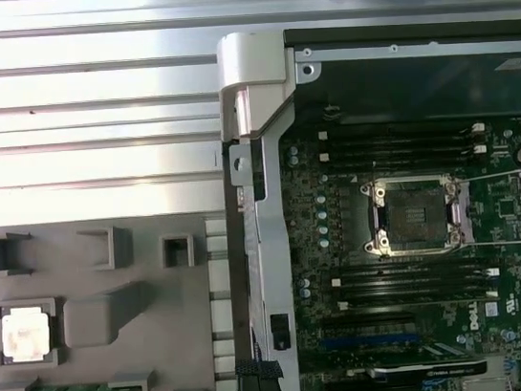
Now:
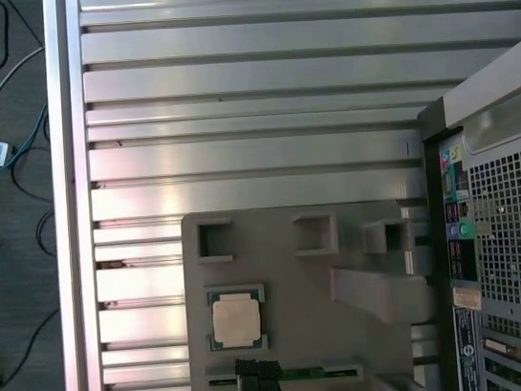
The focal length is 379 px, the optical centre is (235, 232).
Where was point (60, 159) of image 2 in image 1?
out of view
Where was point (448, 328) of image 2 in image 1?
[243, 344]
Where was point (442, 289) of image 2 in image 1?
[236, 304]
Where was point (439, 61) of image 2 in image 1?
hidden
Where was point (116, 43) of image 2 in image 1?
out of view
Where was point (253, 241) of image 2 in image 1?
[52, 254]
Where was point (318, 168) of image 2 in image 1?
[124, 181]
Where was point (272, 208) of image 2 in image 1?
[74, 222]
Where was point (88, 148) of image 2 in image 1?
out of view
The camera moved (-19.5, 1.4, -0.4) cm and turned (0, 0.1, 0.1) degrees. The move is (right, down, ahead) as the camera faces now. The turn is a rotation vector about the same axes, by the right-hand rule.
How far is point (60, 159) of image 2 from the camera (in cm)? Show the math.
Same point in image 1: out of view, so can't triangulate
Depth ≈ 37.0 cm
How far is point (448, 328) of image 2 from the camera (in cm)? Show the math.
Same point in image 1: (243, 344)
Lens distortion: small
With the camera's turn undone = (243, 344) rotated by (0, -0.1, -0.1) degrees = (243, 344)
Disparity in x = 243 - 448 = -205 px
Pixels from centre = 243 - 235 = 8 px
Depth = (focal length × move right - pixels from centre × move ahead) / disparity = (379 × (-19.5) - 8 × (-0.4)) / (-205) = (-7390.5 - (-3.2)) / (-205) = -7387.3 / (-205) = 36.0 cm
